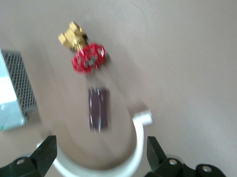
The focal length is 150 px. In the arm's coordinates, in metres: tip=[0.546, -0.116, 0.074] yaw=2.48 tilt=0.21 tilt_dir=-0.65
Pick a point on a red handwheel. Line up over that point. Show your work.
Red handwheel: pixel (84, 57)
Where the gripper would land: (116, 120)
Offset right in the image ≈ -0.032 m
Offset up in the image ≈ 0.098 m
Image right, in the arm's axes = (cos(yaw), sin(yaw)) = (cos(2.48), sin(2.48)) = (-0.789, 0.614)
Image up, in the arm's axes = (-sin(yaw), cos(yaw)) = (-0.614, -0.789)
Move = offset right × image right + offset up × image up = -0.032 × (-0.789, 0.614) + 0.098 × (-0.614, -0.789) = (-0.035, -0.097) m
Goal = tip + move = (0.546, -0.116) + (-0.035, -0.097) = (0.511, -0.213) m
Distance to move = √((-0.035)² + (-0.097)²) = 0.103 m
Lined up to begin with (within 0.02 m)? 0.103 ≥ 0.02, so no
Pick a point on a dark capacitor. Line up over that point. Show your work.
Dark capacitor: pixel (99, 109)
Where the gripper would land: (116, 120)
Offset right in the image ≈ -0.020 m
Offset up in the image ≈ 0.025 m
Image right, in the arm's axes = (cos(yaw), sin(yaw)) = (cos(2.48), sin(2.48)) = (-0.789, 0.614)
Image up, in the arm's axes = (-sin(yaw), cos(yaw)) = (-0.614, -0.789)
Move = offset right × image right + offset up × image up = -0.020 × (-0.789, 0.614) + 0.025 × (-0.614, -0.789) = (0.000, -0.032) m
Goal = tip + move = (0.546, -0.116) + (0.000, -0.032) = (0.546, -0.148) m
Distance to move = √(0.000² + (-0.032)²) = 0.032 m
Lined up to begin with (within 0.02 m)? 0.032 ≥ 0.02, so no
